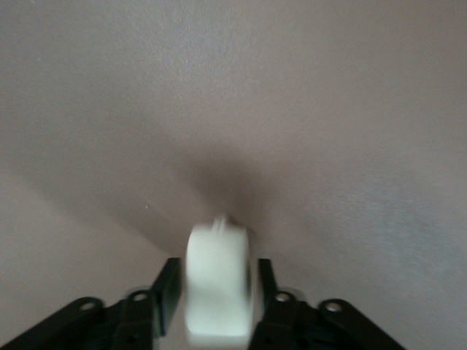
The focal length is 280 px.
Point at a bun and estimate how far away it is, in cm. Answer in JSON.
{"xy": [217, 262], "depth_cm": 14.0}
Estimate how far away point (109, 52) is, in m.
0.155
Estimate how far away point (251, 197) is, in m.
0.167
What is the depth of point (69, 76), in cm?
16.0
